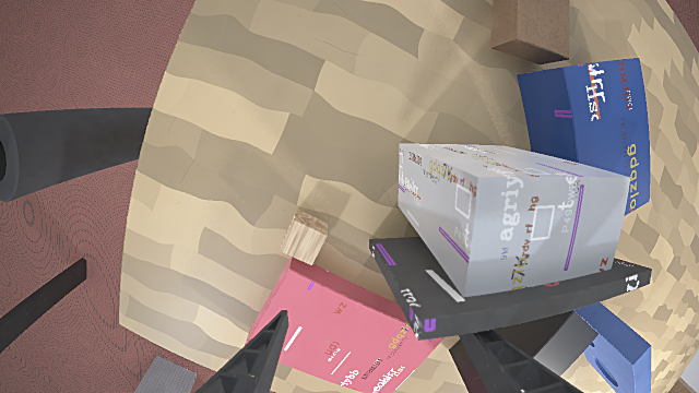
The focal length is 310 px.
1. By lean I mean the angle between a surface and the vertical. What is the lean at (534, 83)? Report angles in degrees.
0 degrees
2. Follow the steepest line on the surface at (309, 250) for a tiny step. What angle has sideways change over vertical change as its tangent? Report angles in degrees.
90 degrees
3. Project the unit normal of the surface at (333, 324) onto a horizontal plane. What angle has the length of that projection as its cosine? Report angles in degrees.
90 degrees
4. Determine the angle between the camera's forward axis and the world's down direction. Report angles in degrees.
15 degrees
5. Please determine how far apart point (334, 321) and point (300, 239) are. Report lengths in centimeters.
6.7 cm
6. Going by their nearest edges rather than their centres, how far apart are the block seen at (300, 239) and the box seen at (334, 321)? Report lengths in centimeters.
0.8 cm
